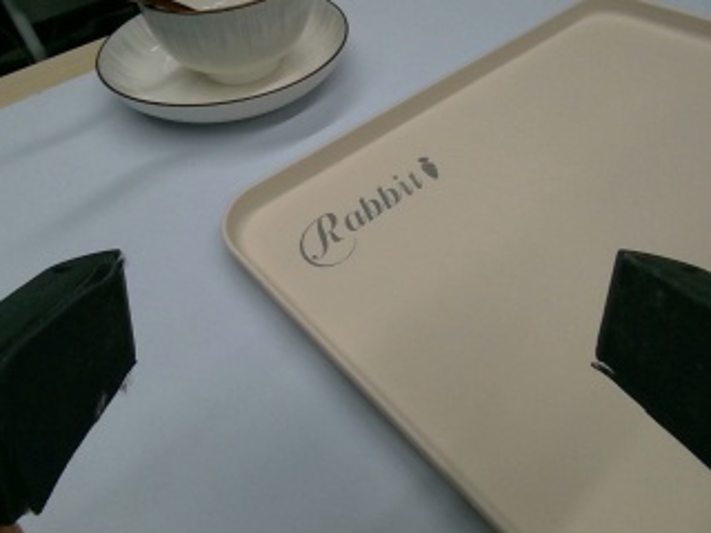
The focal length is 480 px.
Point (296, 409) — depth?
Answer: 7.6 in
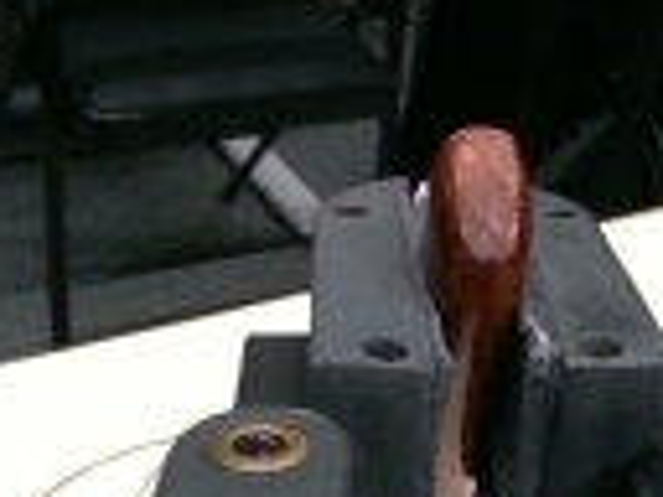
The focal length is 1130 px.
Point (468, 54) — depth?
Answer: 59.4 in
